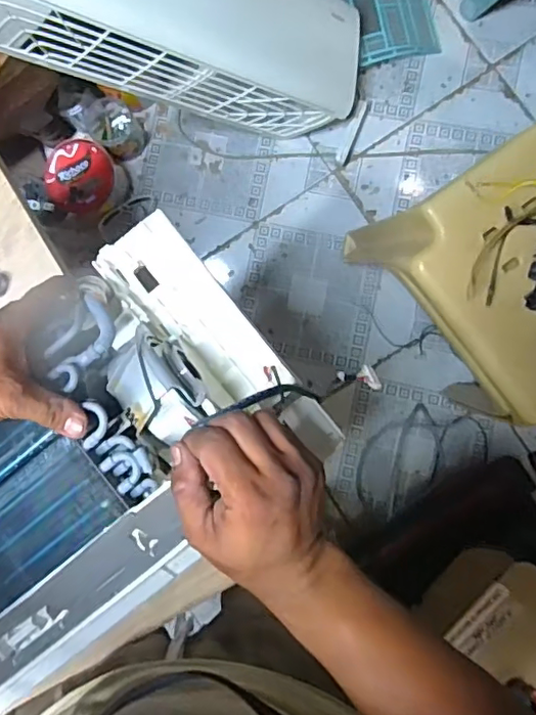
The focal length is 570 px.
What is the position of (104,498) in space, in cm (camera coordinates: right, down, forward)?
(-12.4, 10.3, 43.5)

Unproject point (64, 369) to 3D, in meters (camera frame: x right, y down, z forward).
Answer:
(-0.165, 0.009, 0.450)

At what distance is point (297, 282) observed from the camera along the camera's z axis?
4.311ft

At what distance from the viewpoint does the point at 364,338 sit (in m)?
1.333

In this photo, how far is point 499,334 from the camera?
2.871 feet

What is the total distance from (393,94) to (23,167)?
2.829 feet

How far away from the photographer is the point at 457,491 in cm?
135.2

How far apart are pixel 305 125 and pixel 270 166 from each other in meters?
0.144

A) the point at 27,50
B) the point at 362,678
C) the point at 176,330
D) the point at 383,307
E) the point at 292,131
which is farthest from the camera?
the point at 383,307

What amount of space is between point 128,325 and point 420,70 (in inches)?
41.37

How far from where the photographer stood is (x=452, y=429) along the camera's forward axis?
135.5 cm

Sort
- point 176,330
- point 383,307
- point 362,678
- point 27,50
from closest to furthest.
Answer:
1. point 362,678
2. point 176,330
3. point 27,50
4. point 383,307

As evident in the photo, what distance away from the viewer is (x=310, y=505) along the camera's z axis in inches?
16.55

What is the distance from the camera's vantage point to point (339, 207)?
4.208 ft

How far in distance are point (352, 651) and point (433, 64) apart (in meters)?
1.221

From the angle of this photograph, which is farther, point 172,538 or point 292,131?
point 292,131

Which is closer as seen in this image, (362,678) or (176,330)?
(362,678)

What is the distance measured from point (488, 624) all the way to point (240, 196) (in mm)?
931

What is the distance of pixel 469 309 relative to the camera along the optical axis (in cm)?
87.8

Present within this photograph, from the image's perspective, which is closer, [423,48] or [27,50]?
[27,50]

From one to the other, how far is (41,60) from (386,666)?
90.3cm

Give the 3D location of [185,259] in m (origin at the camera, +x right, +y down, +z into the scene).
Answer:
(-0.086, -0.103, 0.574)

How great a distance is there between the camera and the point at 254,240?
1294 mm
